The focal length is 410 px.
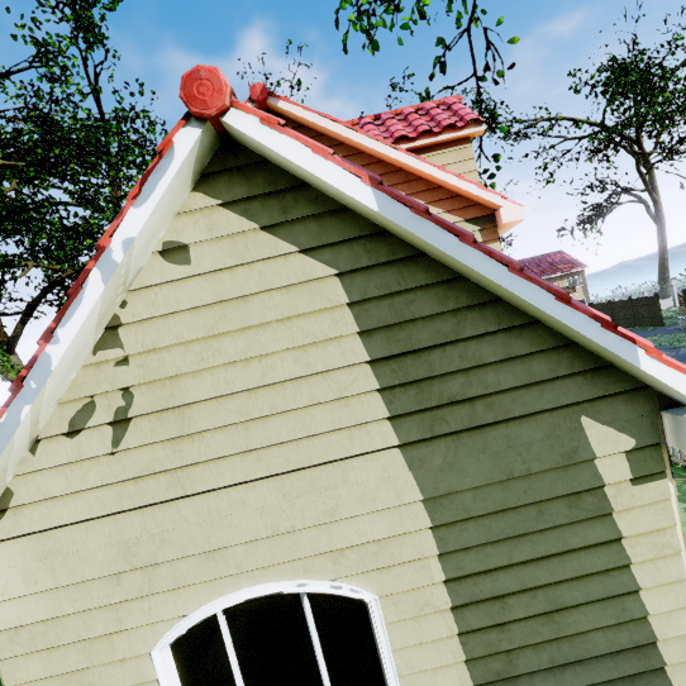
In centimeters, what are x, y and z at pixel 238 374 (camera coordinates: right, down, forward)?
(-85, 26, 340)

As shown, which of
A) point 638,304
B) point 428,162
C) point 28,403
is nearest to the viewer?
point 28,403

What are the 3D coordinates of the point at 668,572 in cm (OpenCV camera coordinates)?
(285, 200, 326)

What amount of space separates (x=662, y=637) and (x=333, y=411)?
139 inches

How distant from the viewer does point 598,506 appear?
3.27 metres

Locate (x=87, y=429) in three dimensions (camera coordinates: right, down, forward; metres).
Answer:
(-2.10, 0.73, 3.46)

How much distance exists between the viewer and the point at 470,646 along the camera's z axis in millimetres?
3336

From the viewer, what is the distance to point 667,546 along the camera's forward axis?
3.26 meters

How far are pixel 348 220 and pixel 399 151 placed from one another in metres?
5.45

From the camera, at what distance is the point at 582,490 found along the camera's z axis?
3.29 m

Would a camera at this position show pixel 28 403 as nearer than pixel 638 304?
Yes

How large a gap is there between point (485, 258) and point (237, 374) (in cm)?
217

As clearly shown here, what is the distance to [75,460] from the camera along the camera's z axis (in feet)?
11.3

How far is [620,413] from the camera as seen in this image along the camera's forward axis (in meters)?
3.28

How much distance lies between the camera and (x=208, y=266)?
3.39m

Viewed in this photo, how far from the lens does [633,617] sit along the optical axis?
327cm

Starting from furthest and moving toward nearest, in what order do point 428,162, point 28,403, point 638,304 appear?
1. point 638,304
2. point 428,162
3. point 28,403

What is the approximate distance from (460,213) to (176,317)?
6.53 m

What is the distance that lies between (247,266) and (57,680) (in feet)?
12.8

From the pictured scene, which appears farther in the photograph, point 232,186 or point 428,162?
point 428,162

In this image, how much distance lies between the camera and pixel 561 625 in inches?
130

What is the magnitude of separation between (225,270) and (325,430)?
5.09ft

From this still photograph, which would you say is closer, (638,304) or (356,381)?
(356,381)
